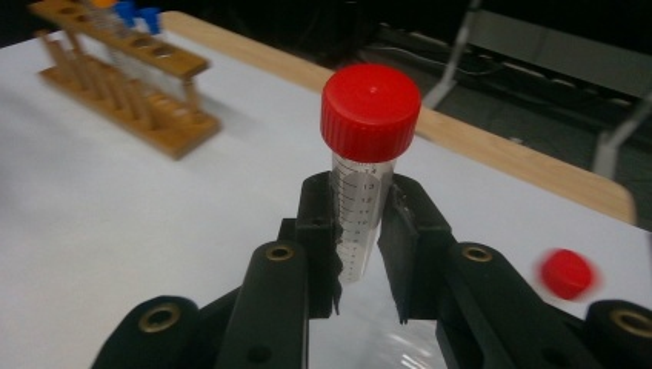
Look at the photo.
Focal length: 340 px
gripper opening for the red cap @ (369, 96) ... 16 millimeters
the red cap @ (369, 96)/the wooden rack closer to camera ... the red cap
